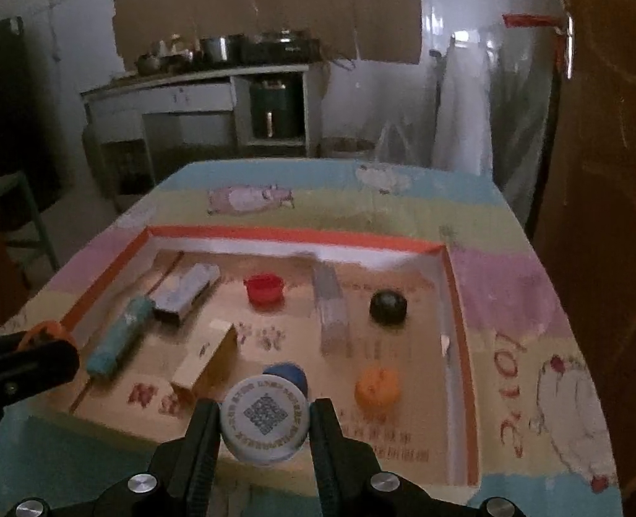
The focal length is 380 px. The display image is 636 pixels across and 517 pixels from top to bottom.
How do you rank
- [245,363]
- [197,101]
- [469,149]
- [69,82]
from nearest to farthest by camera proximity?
[245,363] → [469,149] → [197,101] → [69,82]

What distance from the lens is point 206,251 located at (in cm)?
37.6

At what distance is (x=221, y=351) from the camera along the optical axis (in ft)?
0.812

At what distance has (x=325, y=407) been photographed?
11.1 centimetres

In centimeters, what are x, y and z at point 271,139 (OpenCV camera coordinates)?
(-20.5, -57.0, 174.8)

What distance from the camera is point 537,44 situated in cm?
103.0

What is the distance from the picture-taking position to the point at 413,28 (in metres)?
1.718

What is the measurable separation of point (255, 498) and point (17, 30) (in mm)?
3020

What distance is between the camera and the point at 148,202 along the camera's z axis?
515mm

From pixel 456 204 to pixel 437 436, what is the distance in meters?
0.357

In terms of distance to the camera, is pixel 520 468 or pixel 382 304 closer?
pixel 520 468

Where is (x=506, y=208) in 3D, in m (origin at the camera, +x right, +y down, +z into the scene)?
(0.270, -0.078, 0.498)

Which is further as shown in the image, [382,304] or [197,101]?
[197,101]

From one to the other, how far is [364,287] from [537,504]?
0.220m

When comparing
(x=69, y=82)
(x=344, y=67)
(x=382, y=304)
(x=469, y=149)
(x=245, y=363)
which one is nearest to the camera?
(x=245, y=363)

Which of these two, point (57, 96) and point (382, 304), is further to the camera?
point (57, 96)

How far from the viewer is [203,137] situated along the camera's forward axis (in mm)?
1959

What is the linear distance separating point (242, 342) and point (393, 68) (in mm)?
1941

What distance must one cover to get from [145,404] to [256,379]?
0.498 feet

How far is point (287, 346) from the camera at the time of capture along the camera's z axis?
267mm

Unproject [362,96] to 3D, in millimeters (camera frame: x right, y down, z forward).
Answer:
(254, -870, 1915)

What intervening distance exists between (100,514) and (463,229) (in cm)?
44.4

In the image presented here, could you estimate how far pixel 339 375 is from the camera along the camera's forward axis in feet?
0.809
